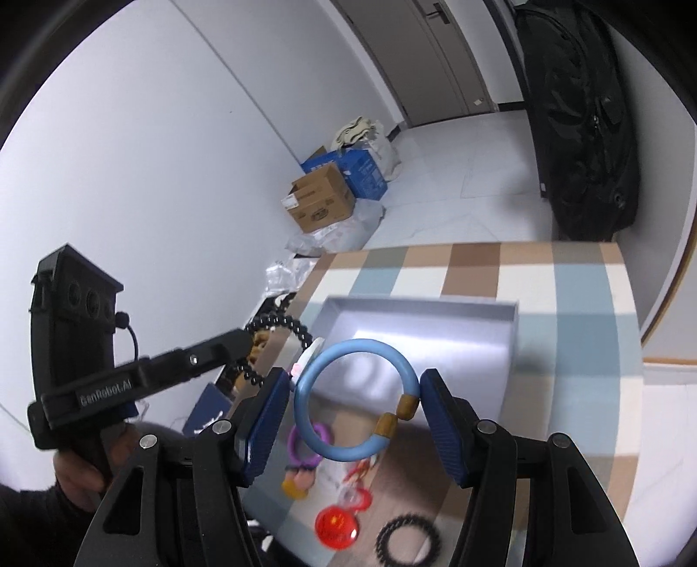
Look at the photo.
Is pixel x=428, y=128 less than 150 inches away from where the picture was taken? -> yes
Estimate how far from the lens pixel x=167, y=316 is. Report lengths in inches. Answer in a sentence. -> The distance between the lens and pixel x=167, y=316 is 32.9 inches.
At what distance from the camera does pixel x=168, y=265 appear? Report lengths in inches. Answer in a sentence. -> Along the camera's viewing axis, pixel x=168, y=265 is 32.4 inches out.
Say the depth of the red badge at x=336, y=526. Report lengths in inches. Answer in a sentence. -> From where the picture was taken, the red badge at x=336, y=526 is about 6.5 inches away.
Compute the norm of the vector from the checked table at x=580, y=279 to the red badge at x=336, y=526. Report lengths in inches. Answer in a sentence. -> The vector from the checked table at x=580, y=279 to the red badge at x=336, y=526 has a length of 12.5 inches.
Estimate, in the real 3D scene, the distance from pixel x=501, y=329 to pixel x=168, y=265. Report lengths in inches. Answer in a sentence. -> Pixel x=501, y=329 and pixel x=168, y=265 sit about 41.2 inches from each other.
